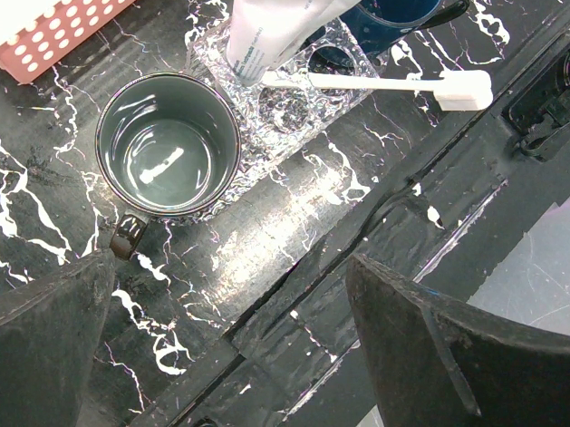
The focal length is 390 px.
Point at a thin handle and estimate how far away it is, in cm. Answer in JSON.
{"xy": [130, 227], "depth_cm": 24.9}
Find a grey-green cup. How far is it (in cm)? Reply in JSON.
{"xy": [169, 131], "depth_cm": 32.3}
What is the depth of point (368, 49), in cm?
32.3
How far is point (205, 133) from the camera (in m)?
0.304
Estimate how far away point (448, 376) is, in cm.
8.0
